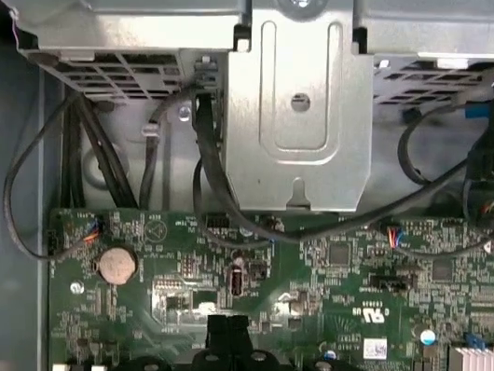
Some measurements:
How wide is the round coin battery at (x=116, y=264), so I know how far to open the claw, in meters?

0.020 m

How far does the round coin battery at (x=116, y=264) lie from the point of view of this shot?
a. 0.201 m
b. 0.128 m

a

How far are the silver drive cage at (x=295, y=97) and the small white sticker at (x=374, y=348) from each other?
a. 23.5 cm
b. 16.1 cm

b

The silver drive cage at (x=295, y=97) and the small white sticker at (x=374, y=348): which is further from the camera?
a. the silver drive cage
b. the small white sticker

b

